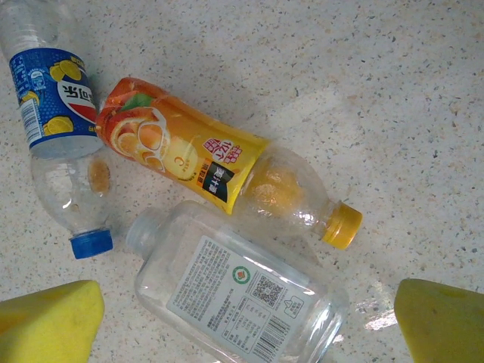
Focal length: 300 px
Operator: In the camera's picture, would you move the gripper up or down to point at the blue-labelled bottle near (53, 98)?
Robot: Up from the camera's view.
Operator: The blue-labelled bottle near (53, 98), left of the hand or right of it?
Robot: Left.
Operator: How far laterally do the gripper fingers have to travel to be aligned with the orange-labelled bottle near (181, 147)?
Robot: Should be 4.4 cm to the left.
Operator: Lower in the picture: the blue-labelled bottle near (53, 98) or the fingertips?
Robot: In the picture, the fingertips appear lower than the blue-labelled bottle near (53, 98).
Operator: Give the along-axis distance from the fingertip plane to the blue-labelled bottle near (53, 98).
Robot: 16.9 cm along the approach axis.
